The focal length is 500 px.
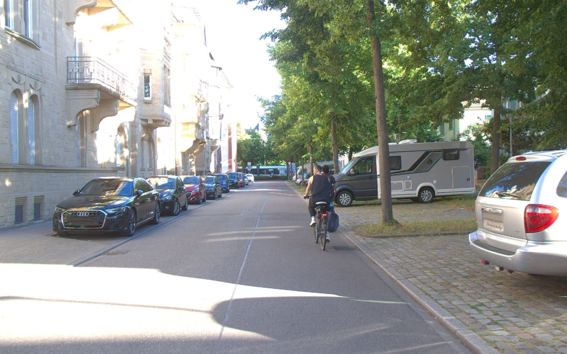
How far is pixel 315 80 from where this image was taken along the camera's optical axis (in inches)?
1018

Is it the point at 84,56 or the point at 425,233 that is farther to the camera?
the point at 84,56

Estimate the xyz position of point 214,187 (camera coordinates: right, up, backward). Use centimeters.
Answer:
(-442, -65, -3159)

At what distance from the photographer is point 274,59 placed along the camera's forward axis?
531 inches

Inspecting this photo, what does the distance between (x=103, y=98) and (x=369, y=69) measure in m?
11.8

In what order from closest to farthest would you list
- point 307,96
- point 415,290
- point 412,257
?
point 415,290, point 412,257, point 307,96

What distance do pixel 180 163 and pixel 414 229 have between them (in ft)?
93.8

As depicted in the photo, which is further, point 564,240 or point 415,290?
point 415,290

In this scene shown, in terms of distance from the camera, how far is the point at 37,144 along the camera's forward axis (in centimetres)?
1568

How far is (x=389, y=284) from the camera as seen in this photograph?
722cm

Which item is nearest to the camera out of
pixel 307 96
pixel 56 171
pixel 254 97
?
pixel 56 171

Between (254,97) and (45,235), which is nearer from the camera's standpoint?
(45,235)

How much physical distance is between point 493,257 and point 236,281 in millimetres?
3553

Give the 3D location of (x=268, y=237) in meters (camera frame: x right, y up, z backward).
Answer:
(-0.37, -1.44, -12.37)

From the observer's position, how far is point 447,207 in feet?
63.1

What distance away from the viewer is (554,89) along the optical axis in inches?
460

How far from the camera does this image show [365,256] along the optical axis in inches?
377

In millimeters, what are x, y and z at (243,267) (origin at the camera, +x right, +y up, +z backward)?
(-680, -1468, -8399)

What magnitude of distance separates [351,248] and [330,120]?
17533 mm

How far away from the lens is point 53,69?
1672cm

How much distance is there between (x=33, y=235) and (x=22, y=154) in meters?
3.27

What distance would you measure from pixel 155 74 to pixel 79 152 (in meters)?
9.55

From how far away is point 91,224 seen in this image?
1225cm
